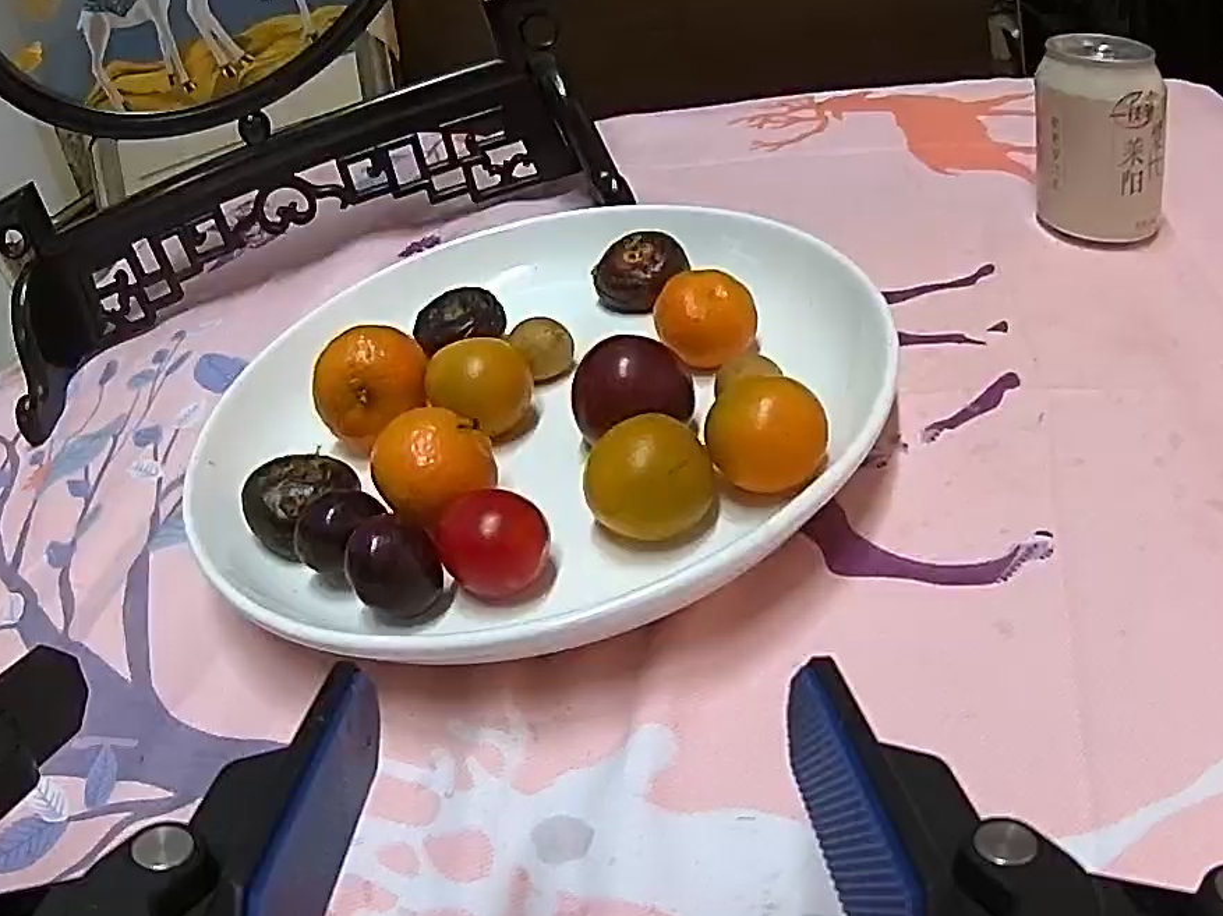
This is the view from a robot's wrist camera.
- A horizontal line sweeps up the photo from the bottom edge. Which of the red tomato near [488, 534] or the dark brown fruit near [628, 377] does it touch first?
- the red tomato
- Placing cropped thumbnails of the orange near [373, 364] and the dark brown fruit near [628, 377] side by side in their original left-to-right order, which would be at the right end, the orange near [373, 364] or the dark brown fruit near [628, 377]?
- the dark brown fruit
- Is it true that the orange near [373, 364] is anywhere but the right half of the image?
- yes
